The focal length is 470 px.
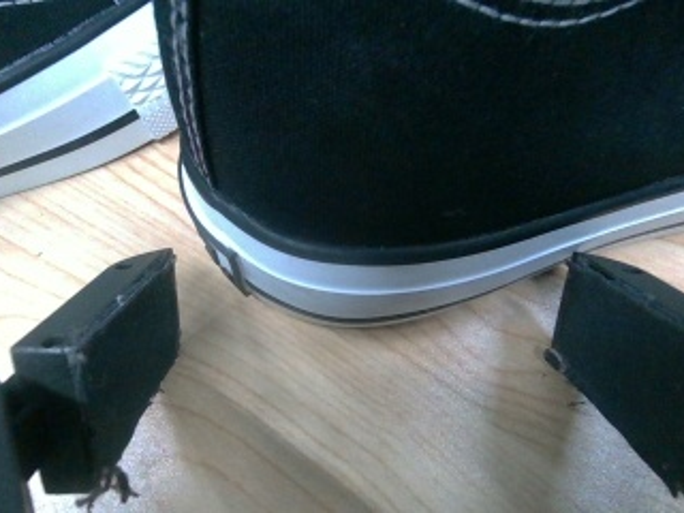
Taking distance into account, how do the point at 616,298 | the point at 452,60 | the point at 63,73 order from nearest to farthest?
the point at 452,60 → the point at 616,298 → the point at 63,73

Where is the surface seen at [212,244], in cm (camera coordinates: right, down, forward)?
(-2.4, -0.2, 8.5)

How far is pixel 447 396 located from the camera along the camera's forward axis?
0.323 ft

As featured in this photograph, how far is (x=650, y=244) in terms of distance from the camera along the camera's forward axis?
11.6cm

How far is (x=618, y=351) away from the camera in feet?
0.25

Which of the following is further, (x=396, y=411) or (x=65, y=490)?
(x=396, y=411)

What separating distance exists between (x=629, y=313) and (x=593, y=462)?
0.128ft

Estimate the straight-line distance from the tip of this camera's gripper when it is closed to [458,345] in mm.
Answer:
27

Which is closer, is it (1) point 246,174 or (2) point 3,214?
(1) point 246,174

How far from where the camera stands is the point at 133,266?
8.0cm

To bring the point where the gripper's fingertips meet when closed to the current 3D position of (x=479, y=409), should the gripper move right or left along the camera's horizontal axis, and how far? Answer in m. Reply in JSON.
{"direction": "right", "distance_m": 0.025}

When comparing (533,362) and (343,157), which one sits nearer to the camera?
(343,157)

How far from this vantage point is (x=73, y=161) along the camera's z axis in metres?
0.11

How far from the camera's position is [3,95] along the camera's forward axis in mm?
91

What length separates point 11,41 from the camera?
0.294 feet

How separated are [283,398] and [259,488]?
0.057 feet

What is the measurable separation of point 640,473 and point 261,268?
0.08m

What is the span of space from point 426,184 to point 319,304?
1.21 inches

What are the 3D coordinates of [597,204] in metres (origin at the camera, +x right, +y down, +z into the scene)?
(0.045, -0.009, 0.085)

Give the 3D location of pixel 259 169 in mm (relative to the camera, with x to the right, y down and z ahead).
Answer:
(-12, -13, 67)

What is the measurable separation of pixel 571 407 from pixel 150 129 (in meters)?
0.12

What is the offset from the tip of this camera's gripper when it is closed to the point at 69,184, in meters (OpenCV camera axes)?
(-0.075, -0.025, 0.005)

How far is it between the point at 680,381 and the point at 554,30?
4.9cm

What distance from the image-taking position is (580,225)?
8.0 cm

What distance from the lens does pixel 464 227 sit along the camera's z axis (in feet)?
0.25

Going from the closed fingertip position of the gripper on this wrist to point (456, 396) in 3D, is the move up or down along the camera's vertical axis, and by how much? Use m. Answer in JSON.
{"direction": "down", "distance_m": 0.023}

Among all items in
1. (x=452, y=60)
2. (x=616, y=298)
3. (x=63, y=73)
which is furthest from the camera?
(x=63, y=73)
